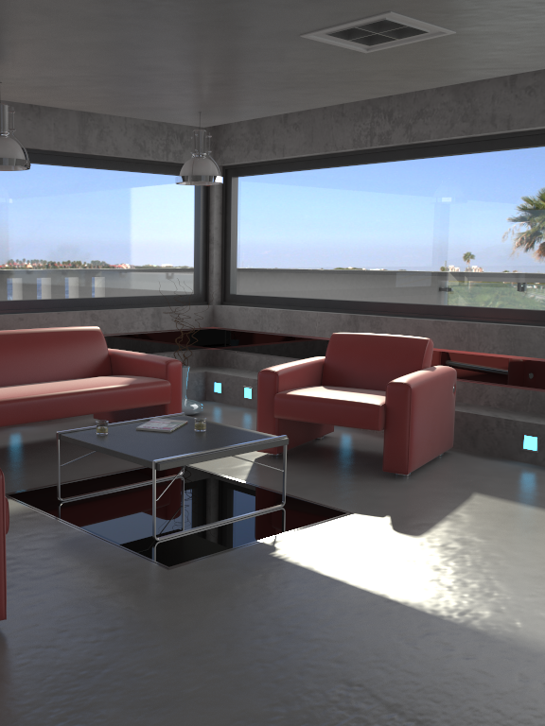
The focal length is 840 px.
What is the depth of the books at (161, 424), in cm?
531.5
